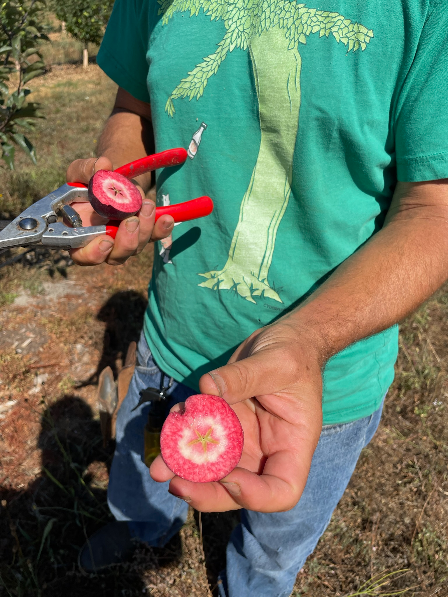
- Planning a pinch grasp on the red-fleshed apple half at [202, 439]: how wide is it in mm? No need to be exact.
- Approx. 63 mm.
